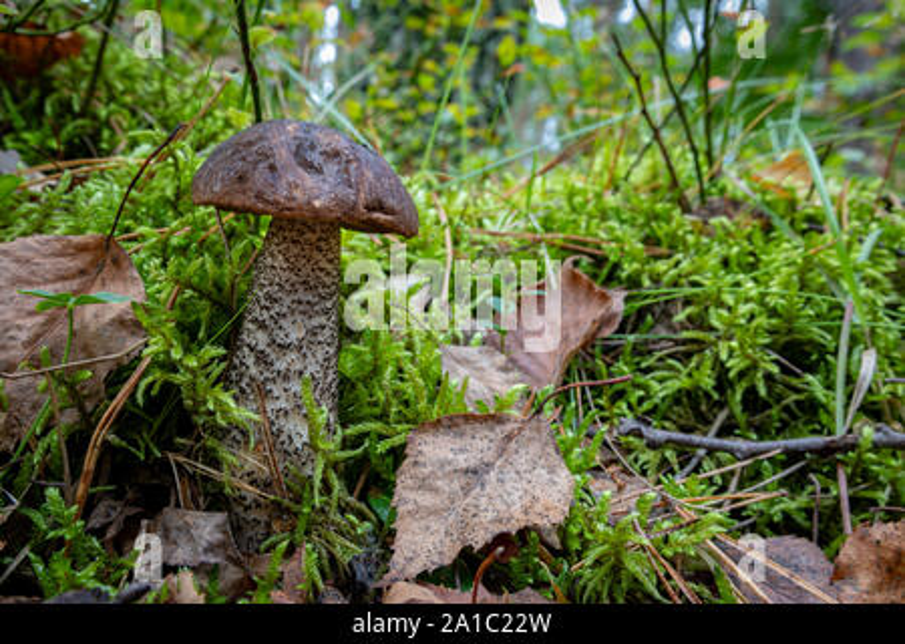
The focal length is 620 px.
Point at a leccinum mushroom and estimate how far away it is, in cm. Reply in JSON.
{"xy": [292, 278], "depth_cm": 17.7}
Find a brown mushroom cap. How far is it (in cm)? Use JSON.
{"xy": [306, 180], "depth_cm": 14.8}
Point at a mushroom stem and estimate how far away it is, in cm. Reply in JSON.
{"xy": [286, 359], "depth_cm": 17.6}
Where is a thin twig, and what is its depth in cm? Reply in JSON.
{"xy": [652, 125], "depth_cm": 26.6}
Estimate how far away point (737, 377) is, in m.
0.228
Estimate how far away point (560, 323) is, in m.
0.227
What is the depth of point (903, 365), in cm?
22.9
